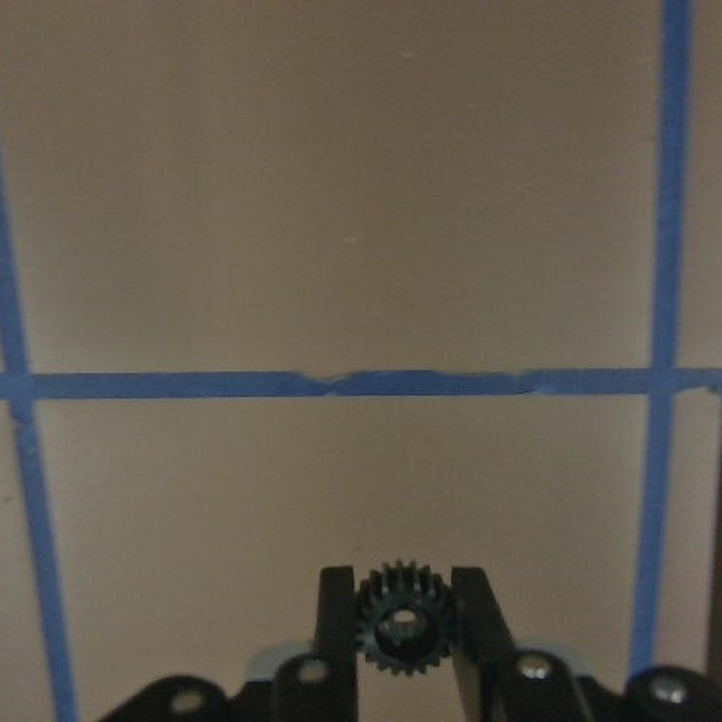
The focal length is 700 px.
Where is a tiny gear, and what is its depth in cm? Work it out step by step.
Position in the image: (415, 602)
Opposite edges: (404, 564), (404, 673)
Span in pixels = 673 - 564 = 109 px
True span: about 2.2 cm
Depth = focal length * true span / span in pixels = 700 * 2.2 / 109 = 14.1 cm
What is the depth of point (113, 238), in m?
0.25
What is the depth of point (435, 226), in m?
0.25
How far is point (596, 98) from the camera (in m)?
0.24
